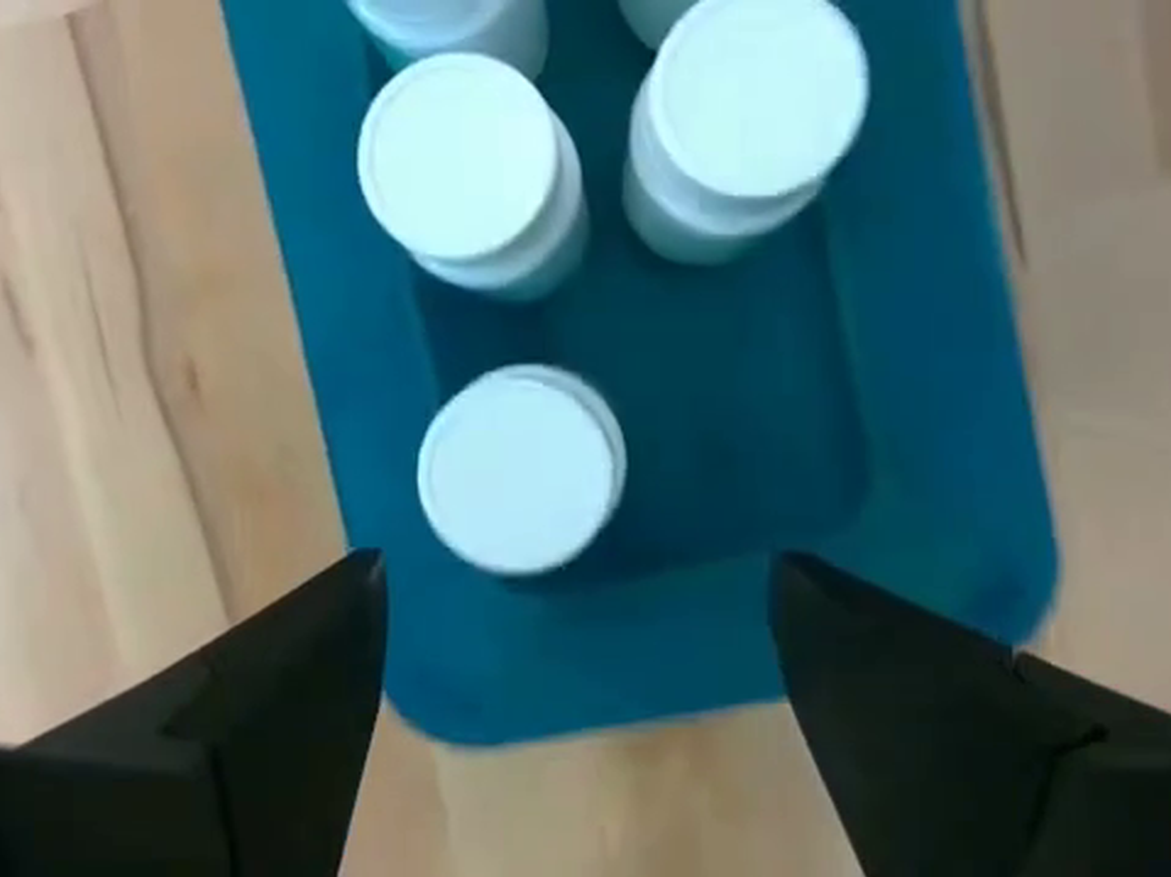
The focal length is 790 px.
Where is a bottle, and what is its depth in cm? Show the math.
Location: (468, 157)
Edges: (406, 247), (552, 110)
Size in pixels = √((552 - 406)² + (247 - 110)²) = 200 px
Real size ≈ 3.4 cm
Distance = focal length · real size / size in pixels = 790 · 3.4 / 200 = 13.4 cm
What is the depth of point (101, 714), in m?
0.06
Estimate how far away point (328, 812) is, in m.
0.08
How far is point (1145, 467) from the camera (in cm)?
19.6
